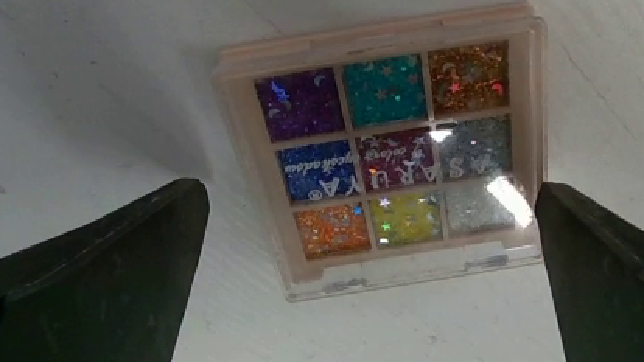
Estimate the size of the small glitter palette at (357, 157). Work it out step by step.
Real size ~ 7.2 cm
Edge pixels: (252, 174), (543, 130)
Apparent size = sqrt((543 - 252)**2 + (174 - 130)**2) = 294 px
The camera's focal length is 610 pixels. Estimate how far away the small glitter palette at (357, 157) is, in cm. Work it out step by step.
Distance from the camera = focal length * real size / apparent size = 610 * 7.2 / 294 = 14.9 cm
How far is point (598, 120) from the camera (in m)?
0.152
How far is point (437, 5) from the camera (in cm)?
13.3
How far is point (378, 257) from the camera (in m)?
0.170
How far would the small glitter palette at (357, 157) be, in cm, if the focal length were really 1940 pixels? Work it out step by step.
Distance from the camera = focal length * real size / apparent size = 1940 * 7.2 / 294 = 47.5 cm
